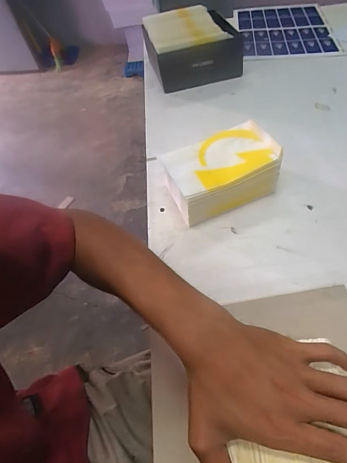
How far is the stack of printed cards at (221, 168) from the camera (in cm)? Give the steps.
Opposite edges: (170, 193), (281, 148)
Real size: about 22.1 cm
Size in pixels = sqrt((281 - 170)^2 + (193 - 148)^2) = 120 px
Focal length: about 310 px
Depth = focal length * real size / size in pixels = 310 * 22.1 / 120 = 57.1 cm
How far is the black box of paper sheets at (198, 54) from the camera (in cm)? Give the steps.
Opposite edges: (148, 58), (241, 36)
Real size: about 27.1 cm
Size in pixels = sqrt((241 - 148)^2 + (58 - 36)^2) = 96 px
Depth = focal length * real size / size in pixels = 310 * 27.1 / 96 = 87.5 cm
